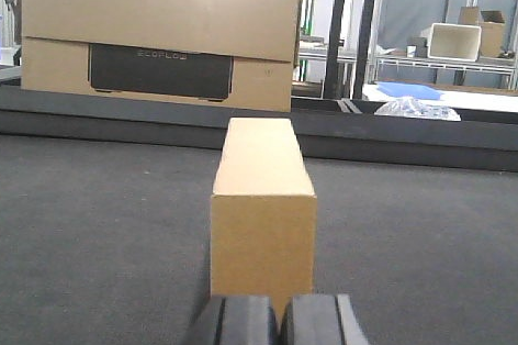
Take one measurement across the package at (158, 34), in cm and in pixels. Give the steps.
Physical size ~ 47.7 cm
Opposite edges: (22, 23), (297, 47)
Size in the image = sqrt((297 - 22)**2 + (47 - 23)**2) = 276 px
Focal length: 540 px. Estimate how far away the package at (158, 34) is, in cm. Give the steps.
Distance = focal length * physical size / size in the image = 540 * 47.7 / 276 = 93.3 cm
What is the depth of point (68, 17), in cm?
93.1
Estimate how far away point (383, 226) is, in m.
0.68
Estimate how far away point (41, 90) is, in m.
0.97
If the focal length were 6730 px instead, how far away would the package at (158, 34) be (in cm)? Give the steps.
Distance = focal length * physical size / size in the image = 6730 * 47.7 / 276 = 1163.1 cm
